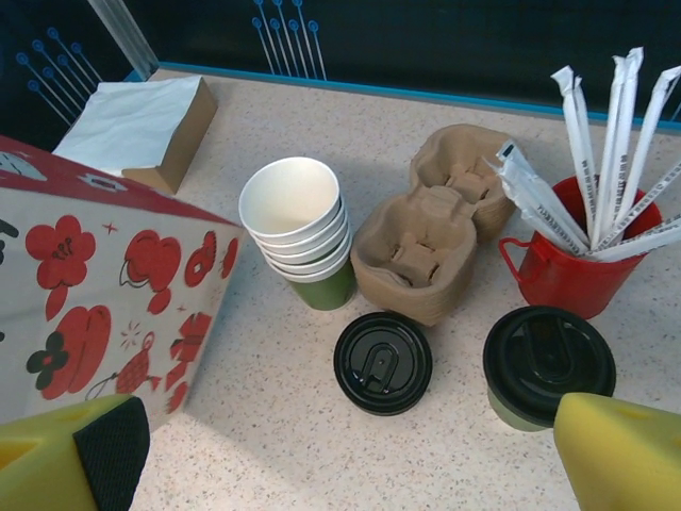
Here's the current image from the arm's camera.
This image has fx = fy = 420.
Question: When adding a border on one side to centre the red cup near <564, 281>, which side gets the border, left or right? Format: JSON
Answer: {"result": "right"}

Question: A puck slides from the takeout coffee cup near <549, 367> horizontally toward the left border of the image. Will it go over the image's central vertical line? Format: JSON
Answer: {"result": "yes"}

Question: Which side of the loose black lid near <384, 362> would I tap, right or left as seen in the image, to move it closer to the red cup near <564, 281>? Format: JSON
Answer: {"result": "left"}

